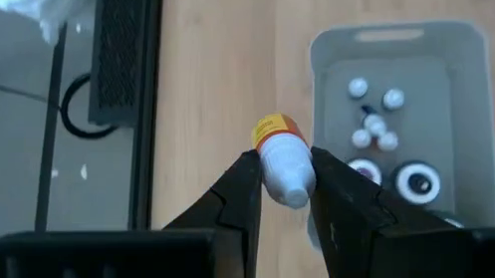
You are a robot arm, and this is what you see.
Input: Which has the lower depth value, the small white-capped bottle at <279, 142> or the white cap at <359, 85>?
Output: the small white-capped bottle
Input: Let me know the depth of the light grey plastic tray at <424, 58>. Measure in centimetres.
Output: 32.3cm
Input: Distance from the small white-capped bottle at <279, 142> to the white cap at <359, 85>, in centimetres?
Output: 25.8cm
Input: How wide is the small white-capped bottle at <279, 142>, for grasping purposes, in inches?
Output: 0.6in
